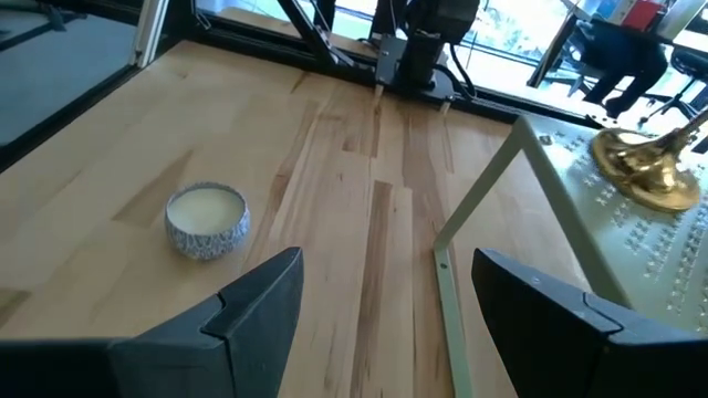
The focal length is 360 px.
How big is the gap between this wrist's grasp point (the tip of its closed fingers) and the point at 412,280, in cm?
21.5

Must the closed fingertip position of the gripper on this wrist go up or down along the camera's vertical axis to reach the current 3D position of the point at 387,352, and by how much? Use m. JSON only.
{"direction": "down", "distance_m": 0.094}

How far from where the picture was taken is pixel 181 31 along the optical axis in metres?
0.523

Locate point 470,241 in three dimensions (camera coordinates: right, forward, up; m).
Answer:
(0.111, 0.365, -0.042)

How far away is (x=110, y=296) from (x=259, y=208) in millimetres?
132

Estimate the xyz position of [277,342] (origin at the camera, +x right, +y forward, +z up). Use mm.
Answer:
(-19, 82, -33)

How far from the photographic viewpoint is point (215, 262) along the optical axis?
0.925 feet

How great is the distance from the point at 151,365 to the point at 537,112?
68.1 centimetres

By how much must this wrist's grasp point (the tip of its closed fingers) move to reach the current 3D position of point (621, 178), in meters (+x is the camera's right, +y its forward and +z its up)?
(0.144, 0.102, 0.031)

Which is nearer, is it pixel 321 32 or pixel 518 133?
pixel 518 133

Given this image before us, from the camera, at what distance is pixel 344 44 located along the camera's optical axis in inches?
25.41

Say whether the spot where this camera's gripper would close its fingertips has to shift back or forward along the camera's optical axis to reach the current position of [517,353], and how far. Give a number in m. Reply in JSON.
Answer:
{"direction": "back", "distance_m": 0.027}

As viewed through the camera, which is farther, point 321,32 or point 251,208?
point 321,32

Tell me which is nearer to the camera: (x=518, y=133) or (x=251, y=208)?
(x=518, y=133)

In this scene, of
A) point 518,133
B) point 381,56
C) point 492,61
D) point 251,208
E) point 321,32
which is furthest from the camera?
point 492,61

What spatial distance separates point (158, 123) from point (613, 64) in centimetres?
271.5

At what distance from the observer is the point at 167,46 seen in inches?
19.80

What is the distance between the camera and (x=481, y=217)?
1.302ft

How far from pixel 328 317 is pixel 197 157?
21.4 centimetres

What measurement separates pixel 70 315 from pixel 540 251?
40.8 centimetres

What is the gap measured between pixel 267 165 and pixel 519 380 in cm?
33.5

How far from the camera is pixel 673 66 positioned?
2958mm

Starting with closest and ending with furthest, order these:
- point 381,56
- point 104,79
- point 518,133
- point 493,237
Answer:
point 518,133 → point 493,237 → point 104,79 → point 381,56

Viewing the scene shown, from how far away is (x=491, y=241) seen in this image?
37.2 centimetres

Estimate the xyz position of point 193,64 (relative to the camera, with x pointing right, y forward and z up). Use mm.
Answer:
(-233, 490, 187)

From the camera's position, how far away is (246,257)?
29.3 centimetres

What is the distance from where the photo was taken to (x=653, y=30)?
1.822 meters
